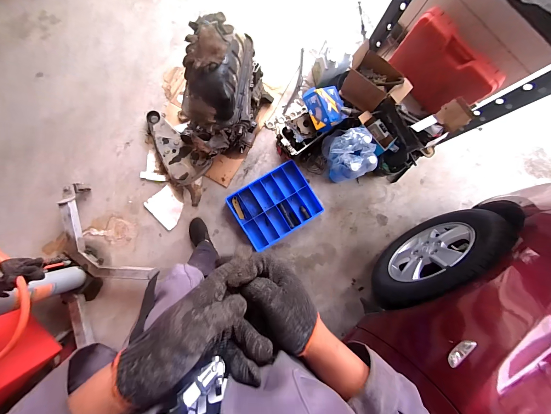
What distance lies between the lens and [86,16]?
142.7cm

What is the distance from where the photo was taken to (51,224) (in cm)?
132.7

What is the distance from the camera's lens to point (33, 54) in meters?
1.380

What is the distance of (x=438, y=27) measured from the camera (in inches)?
45.59

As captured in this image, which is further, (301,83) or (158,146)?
(301,83)

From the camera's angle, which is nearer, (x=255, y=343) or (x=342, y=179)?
(x=255, y=343)

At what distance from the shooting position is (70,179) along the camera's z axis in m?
1.351

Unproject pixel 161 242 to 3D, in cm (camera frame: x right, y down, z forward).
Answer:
(-63.0, 19.5, 135.5)

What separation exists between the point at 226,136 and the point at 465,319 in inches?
52.32

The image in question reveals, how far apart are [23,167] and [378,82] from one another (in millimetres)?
1968

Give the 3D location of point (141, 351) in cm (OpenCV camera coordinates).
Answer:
(-12.3, 13.3, 22.5)

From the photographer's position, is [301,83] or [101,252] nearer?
[101,252]

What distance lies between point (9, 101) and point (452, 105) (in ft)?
7.596

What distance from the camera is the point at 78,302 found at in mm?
1179

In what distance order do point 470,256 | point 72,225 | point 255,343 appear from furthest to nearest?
point 72,225, point 470,256, point 255,343

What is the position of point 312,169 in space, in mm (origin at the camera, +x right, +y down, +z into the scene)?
(225, -225, 1474)

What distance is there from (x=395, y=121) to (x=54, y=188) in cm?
187.6

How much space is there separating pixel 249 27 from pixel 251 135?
2.463 ft

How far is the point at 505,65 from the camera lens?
45.44 inches

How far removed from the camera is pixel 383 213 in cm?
150.1

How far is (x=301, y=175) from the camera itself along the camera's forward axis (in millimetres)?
1398

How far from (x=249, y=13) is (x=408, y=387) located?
1.919 meters

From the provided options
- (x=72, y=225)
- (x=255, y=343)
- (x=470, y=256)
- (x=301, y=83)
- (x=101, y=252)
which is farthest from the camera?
(x=301, y=83)
